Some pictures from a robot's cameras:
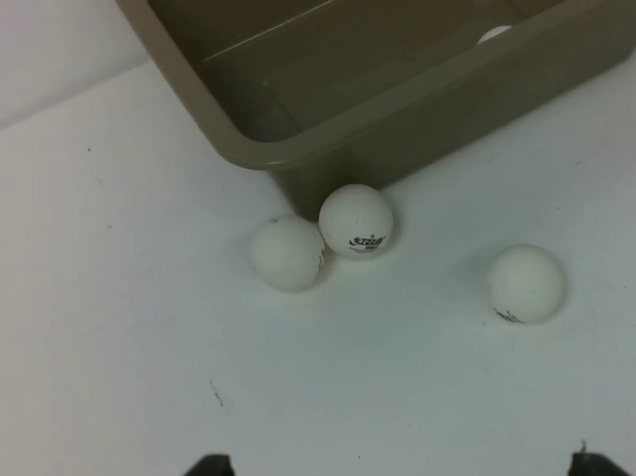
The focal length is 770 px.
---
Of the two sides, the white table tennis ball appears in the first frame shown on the right.
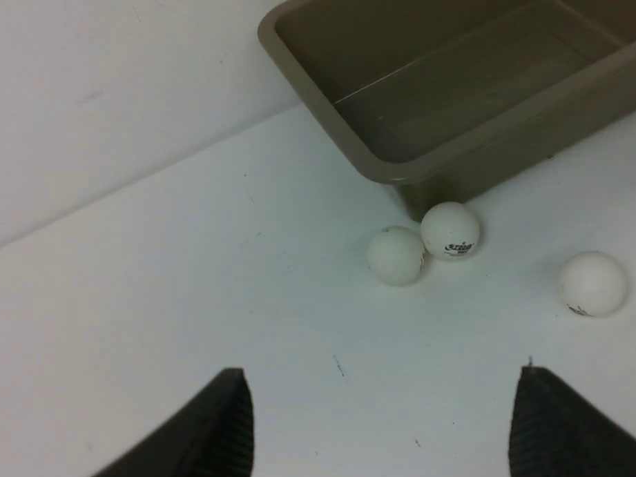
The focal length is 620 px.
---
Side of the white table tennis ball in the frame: right.
